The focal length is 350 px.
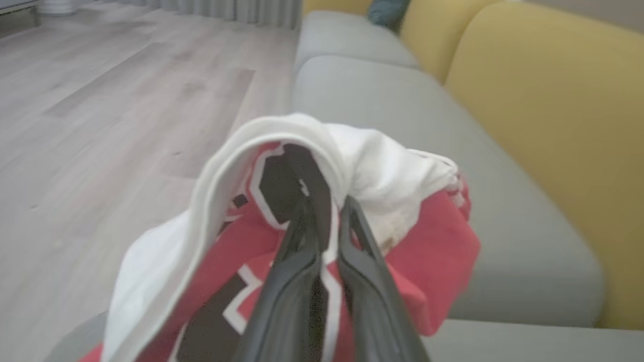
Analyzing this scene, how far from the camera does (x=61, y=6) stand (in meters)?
2.524

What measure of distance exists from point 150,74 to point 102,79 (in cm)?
23.3

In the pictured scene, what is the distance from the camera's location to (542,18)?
0.969 metres

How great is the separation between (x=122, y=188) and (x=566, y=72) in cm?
125.8

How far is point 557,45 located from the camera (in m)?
0.856

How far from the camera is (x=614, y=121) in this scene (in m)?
0.663

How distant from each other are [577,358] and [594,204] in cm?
41.1

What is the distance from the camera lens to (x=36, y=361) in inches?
24.66

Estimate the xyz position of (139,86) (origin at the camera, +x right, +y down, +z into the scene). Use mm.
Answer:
(-902, -469, 1714)

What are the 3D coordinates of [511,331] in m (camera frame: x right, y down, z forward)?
(0.233, 0.186, 0.424)

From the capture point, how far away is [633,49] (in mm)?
684

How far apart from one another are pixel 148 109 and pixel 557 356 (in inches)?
63.73

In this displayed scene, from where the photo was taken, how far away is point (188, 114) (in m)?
1.551

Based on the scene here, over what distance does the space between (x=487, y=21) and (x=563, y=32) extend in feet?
1.260

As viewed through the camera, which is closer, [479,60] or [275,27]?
[479,60]

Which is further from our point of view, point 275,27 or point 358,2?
point 275,27

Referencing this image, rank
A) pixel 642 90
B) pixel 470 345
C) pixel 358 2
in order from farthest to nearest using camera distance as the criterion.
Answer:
pixel 358 2 → pixel 642 90 → pixel 470 345

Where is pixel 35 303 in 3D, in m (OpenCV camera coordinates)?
(-0.607, 0.260, 0.726)

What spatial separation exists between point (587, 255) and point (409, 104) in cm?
60.2

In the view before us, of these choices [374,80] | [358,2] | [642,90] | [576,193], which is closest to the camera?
[642,90]

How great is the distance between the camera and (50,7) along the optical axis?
2476mm

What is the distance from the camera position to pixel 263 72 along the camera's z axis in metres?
2.177

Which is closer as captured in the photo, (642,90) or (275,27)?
(642,90)
